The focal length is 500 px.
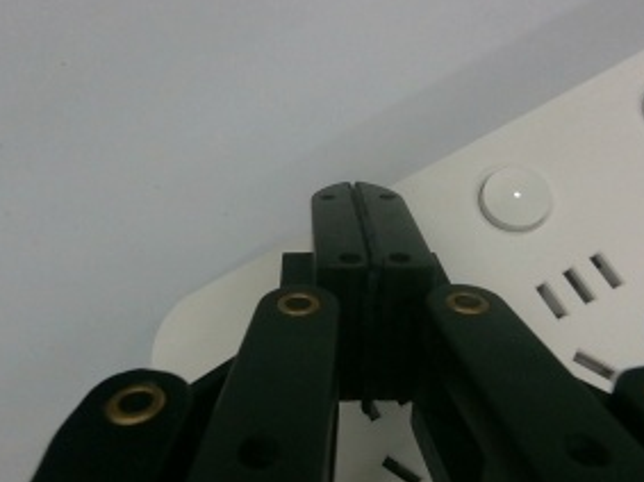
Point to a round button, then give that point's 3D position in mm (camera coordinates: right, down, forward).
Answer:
(515, 196), at (42, -10, 107)

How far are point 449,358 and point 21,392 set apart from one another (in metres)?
0.133

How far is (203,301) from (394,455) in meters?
0.052

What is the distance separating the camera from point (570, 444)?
0.051 meters

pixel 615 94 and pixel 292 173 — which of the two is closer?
pixel 615 94

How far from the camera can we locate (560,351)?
0.096 m

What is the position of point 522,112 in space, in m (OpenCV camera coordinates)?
(0.061, -0.039, 0.151)

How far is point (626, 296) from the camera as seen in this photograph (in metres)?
0.098

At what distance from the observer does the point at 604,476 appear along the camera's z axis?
0.047 metres

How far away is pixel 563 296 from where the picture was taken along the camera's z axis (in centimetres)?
10.0

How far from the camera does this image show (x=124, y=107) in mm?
176

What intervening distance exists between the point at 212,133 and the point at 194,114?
11 mm

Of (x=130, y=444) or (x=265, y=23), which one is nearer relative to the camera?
(x=130, y=444)

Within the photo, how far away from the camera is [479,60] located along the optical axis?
161 millimetres

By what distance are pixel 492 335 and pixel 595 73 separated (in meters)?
0.121

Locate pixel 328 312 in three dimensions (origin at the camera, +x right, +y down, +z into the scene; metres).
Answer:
(0.001, 0.011, 0.074)

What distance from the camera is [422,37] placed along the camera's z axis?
6.60 inches

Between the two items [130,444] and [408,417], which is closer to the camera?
[130,444]
